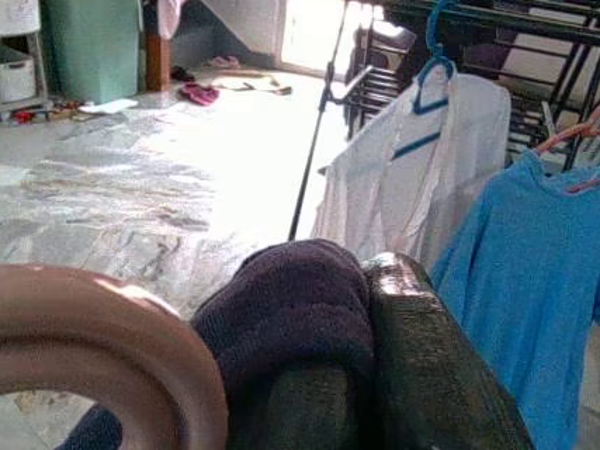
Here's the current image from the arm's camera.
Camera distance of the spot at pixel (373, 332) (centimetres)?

About 7.2 centimetres.

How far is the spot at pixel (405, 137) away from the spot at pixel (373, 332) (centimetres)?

Roughly 70.7 centimetres in a straight line.

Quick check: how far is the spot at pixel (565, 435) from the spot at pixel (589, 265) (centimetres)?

Roughly 28.5 centimetres.

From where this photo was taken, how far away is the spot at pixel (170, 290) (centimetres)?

The camera is 149.2 centimetres from the spot at pixel (170, 290).

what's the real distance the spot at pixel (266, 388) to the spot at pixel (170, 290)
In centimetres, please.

Approximately 147.8 centimetres.

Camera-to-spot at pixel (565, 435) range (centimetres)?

I'd say 85.9 centimetres.

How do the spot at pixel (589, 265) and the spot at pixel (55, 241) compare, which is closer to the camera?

The spot at pixel (589, 265) is the nearer one.

